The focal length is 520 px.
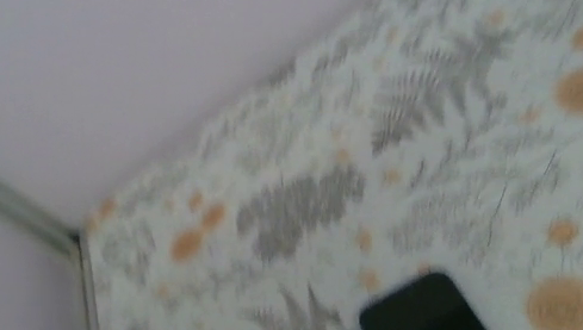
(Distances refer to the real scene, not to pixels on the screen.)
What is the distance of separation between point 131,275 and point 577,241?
0.396 metres

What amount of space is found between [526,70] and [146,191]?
0.404m

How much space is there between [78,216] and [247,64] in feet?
0.963

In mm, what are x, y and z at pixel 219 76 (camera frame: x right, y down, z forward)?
(-86, -103, 605)

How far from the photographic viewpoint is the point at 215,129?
0.605 m

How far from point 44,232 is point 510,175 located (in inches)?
20.26

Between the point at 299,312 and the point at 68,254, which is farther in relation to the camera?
the point at 68,254

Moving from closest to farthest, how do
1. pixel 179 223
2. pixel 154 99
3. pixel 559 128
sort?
1. pixel 559 128
2. pixel 179 223
3. pixel 154 99

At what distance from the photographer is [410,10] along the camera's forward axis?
22.26 inches

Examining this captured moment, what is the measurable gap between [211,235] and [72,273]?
0.766ft

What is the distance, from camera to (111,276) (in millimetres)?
538

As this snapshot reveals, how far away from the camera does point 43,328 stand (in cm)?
50.6

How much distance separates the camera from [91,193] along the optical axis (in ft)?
2.067

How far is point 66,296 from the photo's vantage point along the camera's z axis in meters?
0.576

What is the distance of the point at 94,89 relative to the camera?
0.555 metres

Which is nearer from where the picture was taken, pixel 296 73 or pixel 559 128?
pixel 559 128

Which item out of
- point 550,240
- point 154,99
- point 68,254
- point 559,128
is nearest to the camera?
point 550,240

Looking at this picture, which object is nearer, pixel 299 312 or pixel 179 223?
pixel 299 312

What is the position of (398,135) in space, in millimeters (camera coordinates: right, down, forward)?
(91, -25, 473)

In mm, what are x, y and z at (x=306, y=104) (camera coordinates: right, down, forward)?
(13, -63, 555)

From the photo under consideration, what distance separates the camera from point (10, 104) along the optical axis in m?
0.525

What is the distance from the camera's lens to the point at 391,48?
54.4cm

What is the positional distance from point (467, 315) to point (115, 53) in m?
0.419
